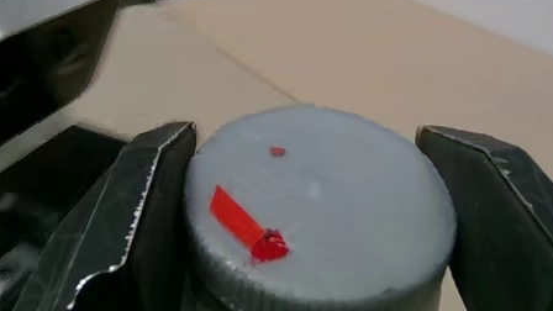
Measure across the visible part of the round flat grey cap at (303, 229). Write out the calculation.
Physical size ≈ 4.2 cm
Edge pixels: (184, 201), (447, 263)
Size in the image = √((447 - 184)² + (263 - 201)²) = 270 px
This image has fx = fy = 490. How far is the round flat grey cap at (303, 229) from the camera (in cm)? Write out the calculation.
Depth = focal length · physical size / size in the image = 490 · 4.2 / 270 = 7.6 cm
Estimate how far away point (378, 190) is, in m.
0.083
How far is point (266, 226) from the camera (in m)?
0.075
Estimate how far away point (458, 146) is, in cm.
8.6
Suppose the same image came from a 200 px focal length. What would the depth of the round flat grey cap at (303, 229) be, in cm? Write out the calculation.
Depth = focal length · physical size / size in the image = 200 · 4.2 / 270 = 3.1 cm
